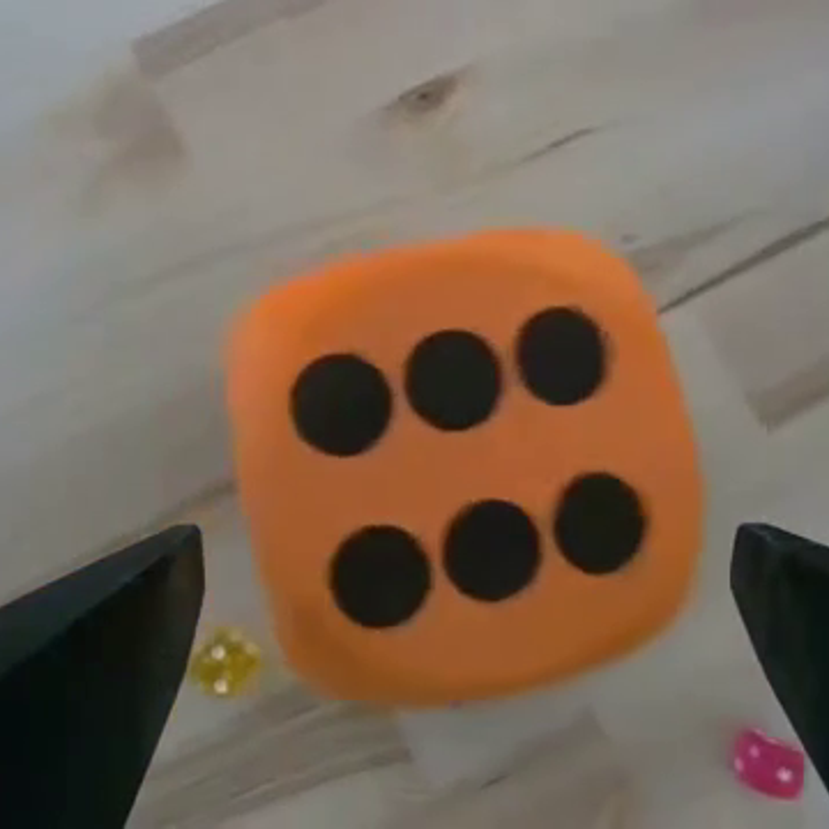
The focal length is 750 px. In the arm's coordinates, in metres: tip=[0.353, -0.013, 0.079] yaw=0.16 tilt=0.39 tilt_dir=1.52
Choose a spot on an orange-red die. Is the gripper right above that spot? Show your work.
Orange-red die: pixel (457, 464)
Spot straight below the gripper: (460, 539)
Gap right in the picture ~ 0.000 m
Gap up in the picture ~ 0.013 m
Picture right, in the arm's axes = (cos(yaw), sin(yaw)) = (cos(0.16), sin(0.16)) = (0.987, 0.159)
Picture up, in the arm's axes = (-sin(yaw), cos(yaw)) = (-0.159, 0.987)
Move = gap right * picture right + gap up * picture up = 0.000 * (0.987, 0.159) + 0.013 * (-0.159, 0.987) = (-0.002, 0.013) m
New position = tip + move = (0.353, -0.013) + (-0.002, 0.013) = (0.351, 0.000) m
Length of the move = sqrt((-0.002)**2 + 0.013**2) = 0.013 m
Lined up (within 0.02 m)? 0.013 < 0.02, so yes
